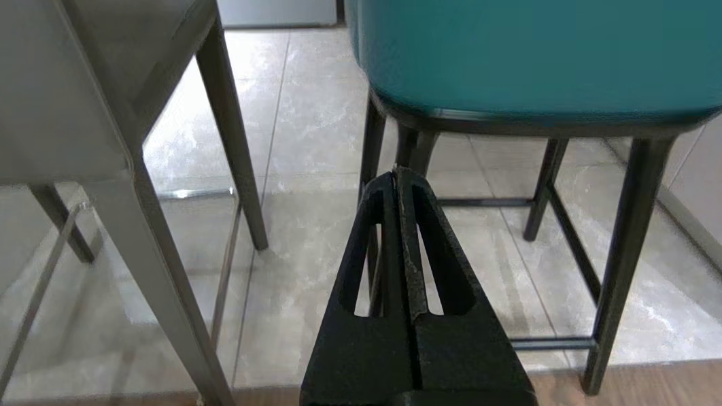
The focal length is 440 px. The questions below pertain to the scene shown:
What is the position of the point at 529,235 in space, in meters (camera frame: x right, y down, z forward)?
(0.389, 0.075, 1.011)

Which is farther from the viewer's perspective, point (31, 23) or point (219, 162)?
point (219, 162)

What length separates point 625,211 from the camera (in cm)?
53.9

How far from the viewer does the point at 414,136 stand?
18.28 inches

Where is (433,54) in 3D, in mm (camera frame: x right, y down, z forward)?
(57, -118, 346)

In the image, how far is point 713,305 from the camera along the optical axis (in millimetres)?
881

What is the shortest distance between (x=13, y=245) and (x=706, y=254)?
1536 mm

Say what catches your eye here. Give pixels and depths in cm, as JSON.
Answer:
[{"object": "teal stool", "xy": [535, 28], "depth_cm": 31.9}]

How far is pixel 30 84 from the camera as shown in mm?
279

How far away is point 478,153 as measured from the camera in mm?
1291

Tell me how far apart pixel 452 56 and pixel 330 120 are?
1116mm

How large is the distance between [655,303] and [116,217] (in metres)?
0.977

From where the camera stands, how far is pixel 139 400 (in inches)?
29.20

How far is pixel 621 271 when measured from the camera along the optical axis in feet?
1.921

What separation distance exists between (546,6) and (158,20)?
1.345 feet

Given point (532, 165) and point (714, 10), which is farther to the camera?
point (532, 165)

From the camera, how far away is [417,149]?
47.4cm
